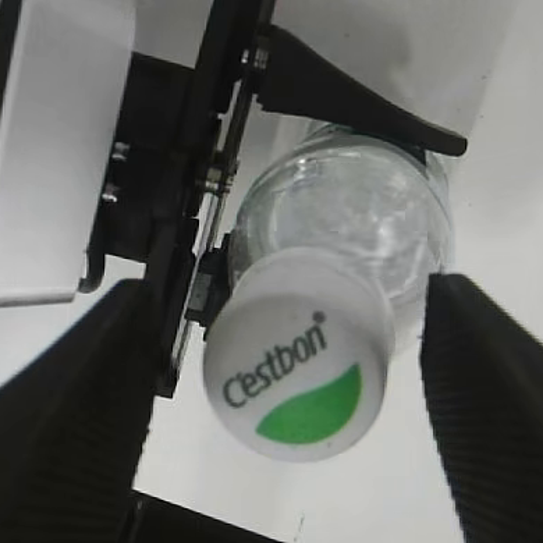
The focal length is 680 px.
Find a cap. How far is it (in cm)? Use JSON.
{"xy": [298, 351], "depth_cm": 11.3}
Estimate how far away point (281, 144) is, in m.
0.292
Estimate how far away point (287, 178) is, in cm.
17.4
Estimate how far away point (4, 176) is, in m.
0.139
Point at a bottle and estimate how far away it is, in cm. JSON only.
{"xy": [341, 235], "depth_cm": 15.8}
